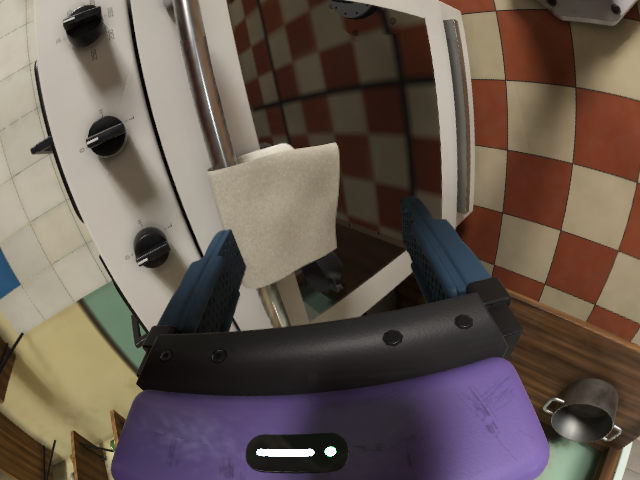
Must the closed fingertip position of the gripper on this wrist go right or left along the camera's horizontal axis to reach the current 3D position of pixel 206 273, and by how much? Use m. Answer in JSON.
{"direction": "left", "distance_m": 0.050}

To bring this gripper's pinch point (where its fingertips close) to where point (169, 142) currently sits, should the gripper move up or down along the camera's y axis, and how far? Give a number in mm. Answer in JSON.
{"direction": "up", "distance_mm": 90}

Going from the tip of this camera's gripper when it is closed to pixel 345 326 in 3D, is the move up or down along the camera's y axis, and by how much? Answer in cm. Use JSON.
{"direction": "down", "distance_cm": 2.4}

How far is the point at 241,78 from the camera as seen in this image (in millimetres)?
245

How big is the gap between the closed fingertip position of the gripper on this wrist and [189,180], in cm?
16.9

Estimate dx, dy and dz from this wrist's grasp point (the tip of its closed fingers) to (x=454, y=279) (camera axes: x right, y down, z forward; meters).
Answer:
(0.046, 0.016, -0.070)

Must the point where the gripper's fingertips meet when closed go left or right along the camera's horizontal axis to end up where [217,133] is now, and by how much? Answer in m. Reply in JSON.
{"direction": "left", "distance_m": 0.080}

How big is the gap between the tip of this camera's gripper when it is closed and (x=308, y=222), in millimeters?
117

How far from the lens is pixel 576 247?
1.785ft

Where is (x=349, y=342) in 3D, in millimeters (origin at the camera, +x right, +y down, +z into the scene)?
(7, 24, 60)

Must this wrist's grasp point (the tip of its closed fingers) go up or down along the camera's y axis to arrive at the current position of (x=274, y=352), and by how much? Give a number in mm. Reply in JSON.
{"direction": "down", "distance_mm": 30}

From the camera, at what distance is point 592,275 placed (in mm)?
517

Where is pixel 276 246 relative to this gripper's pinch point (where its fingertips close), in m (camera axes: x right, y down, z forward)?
(-0.039, 0.009, 0.096)

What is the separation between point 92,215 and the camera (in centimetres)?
19.7

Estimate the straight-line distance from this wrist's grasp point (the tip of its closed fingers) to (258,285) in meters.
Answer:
0.123

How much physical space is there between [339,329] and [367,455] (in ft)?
0.104

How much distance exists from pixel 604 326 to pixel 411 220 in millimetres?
986

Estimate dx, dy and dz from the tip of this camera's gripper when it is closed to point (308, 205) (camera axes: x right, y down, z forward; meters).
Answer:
(-0.010, -0.030, 0.110)

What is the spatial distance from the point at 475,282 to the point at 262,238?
0.192 metres

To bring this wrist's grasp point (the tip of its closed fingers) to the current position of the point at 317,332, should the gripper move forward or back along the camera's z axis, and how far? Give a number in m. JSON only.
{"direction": "back", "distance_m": 0.089}
